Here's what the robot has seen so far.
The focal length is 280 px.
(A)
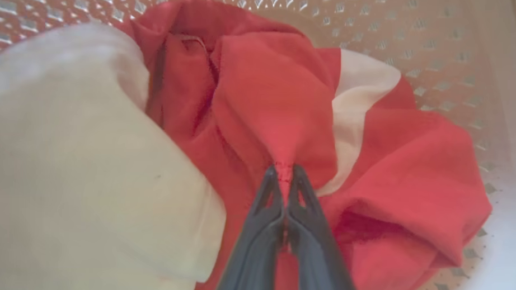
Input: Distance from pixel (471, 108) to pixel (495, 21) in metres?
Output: My estimate is 0.043 m.
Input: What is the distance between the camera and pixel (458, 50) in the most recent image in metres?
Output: Roughly 0.122 m.
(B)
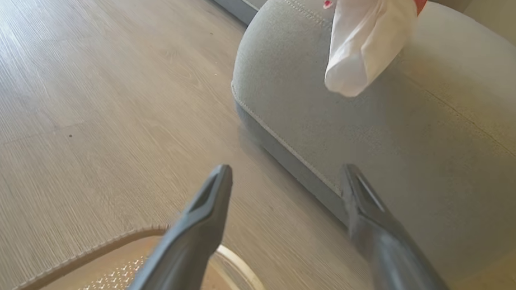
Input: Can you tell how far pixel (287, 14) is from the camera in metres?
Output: The depth is 0.437 m.
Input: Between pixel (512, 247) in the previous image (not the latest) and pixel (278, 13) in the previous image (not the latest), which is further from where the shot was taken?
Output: Pixel (278, 13) in the previous image (not the latest), I'd say.
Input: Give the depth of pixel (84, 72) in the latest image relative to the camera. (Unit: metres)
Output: About 0.677 m.
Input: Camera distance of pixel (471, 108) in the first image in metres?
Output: Depth: 0.128 m.
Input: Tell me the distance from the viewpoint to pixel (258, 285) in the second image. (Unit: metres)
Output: 0.280 m from the camera.
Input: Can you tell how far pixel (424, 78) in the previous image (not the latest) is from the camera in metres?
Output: Roughly 0.142 m.
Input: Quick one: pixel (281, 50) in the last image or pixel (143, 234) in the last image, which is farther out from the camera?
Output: Farther: pixel (281, 50) in the last image
